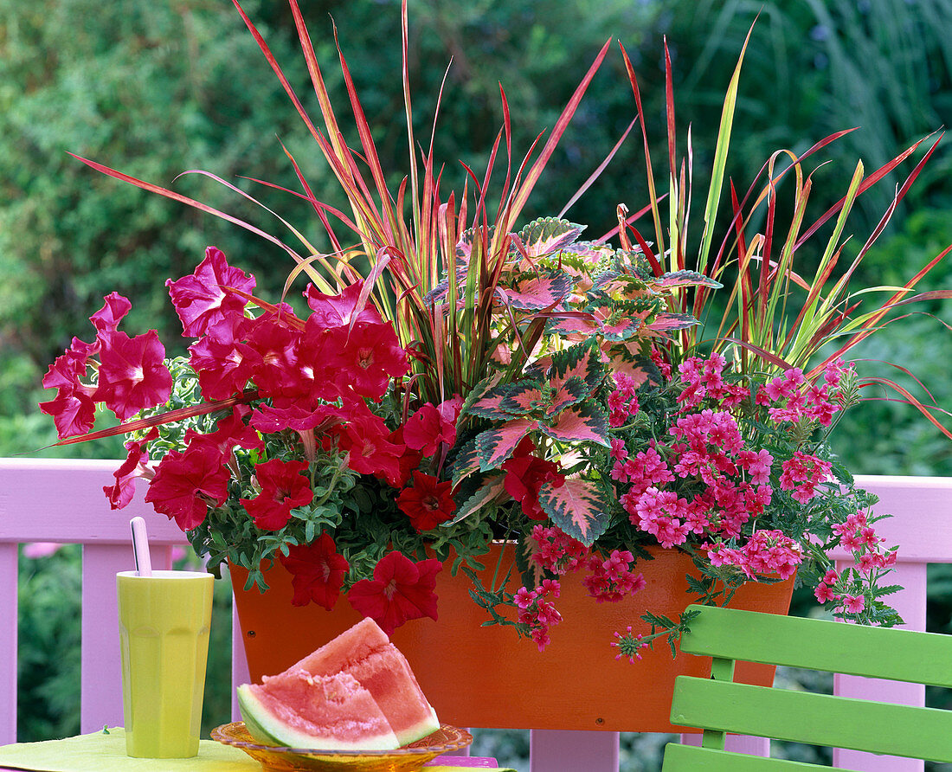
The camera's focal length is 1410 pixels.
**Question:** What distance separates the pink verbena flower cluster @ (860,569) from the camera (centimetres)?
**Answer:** 137 centimeters

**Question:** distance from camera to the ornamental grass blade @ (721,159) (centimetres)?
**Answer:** 149 centimeters

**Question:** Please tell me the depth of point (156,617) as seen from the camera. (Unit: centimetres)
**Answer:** 128 centimeters

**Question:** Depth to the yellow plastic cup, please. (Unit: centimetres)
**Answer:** 129 centimeters

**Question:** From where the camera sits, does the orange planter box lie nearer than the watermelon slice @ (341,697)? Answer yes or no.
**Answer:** No

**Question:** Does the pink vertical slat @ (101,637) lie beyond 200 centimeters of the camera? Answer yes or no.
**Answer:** No

